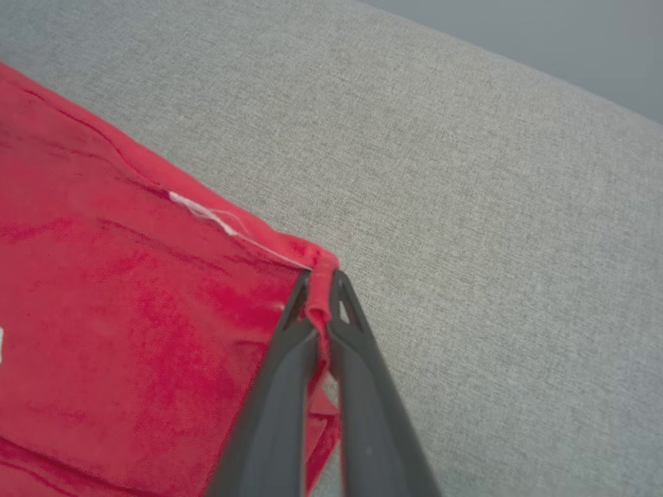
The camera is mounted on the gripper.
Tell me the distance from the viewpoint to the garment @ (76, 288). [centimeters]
approx. 15.4 centimeters
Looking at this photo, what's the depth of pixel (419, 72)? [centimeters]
approx. 23.0 centimeters
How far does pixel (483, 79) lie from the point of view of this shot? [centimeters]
approx. 23.8 centimeters
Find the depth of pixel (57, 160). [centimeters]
approx. 16.9 centimeters
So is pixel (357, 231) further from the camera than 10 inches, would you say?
no
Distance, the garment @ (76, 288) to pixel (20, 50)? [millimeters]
approx. 170 millimeters
